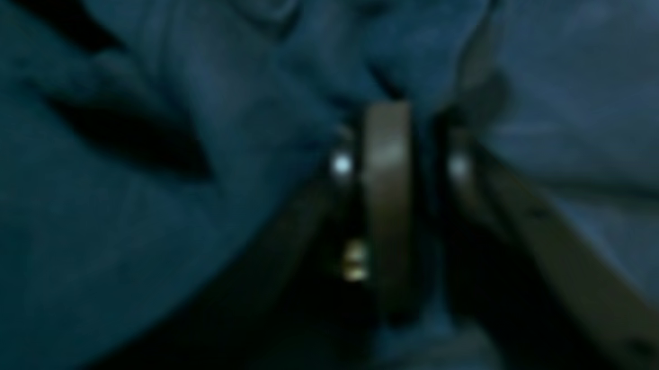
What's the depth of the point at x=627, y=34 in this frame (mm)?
About 127 millimetres from the camera.
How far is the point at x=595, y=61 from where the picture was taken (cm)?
The point at x=595, y=61 sits about 12.9 centimetres away.
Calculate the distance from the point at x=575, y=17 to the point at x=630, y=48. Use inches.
About 0.7 inches, straight-line.
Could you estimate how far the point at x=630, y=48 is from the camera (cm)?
Somewhere near 12.7 centimetres.
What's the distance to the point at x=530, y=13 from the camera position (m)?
It's roughly 0.131 metres from the lens.
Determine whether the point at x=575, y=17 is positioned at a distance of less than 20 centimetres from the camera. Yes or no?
yes
